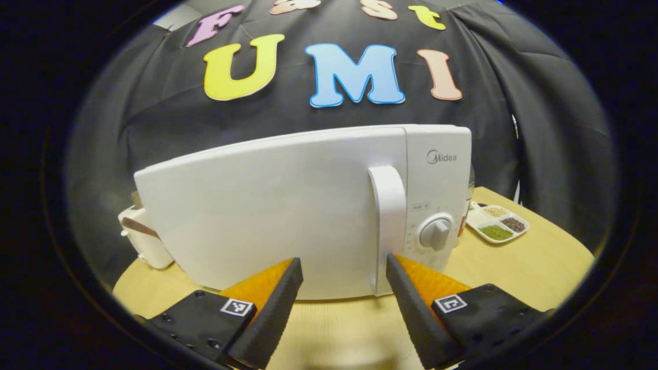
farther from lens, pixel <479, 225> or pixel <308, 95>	pixel <308, 95>
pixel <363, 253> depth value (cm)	17.9
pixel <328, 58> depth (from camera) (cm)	52.1
